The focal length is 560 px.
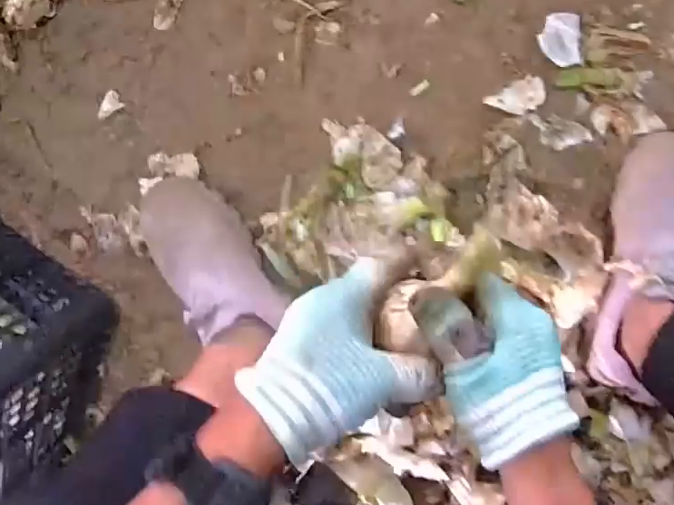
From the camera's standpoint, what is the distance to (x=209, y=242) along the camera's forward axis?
0.469 m

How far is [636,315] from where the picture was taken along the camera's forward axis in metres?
0.406

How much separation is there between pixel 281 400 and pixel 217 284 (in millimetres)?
233

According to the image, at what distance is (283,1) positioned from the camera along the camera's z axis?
45.8cm

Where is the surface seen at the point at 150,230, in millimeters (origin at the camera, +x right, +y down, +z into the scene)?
(-170, -21, 488)

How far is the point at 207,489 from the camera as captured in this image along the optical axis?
233 millimetres

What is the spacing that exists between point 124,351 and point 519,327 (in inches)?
17.31

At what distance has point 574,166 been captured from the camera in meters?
0.457

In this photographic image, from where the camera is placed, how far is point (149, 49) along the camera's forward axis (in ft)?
1.603

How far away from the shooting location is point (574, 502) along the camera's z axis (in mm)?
242

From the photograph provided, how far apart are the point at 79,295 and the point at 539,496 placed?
1.518ft

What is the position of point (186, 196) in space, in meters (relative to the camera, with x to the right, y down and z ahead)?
(-0.134, -0.050, 0.483)

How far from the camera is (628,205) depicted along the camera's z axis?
43.3 cm

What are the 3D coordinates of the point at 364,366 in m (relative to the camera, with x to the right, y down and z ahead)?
(0.012, 0.053, 0.258)

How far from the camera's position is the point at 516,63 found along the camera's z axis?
1.460ft
